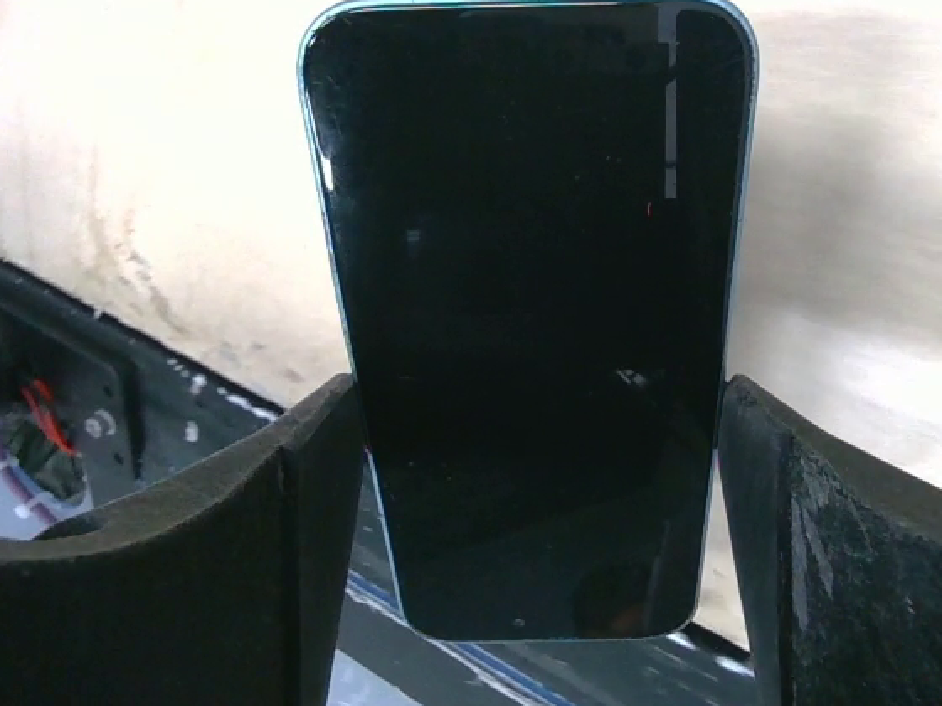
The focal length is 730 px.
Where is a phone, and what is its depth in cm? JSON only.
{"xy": [530, 115], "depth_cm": 11.3}
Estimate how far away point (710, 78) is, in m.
0.111
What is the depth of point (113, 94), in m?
0.266
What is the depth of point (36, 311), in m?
0.344
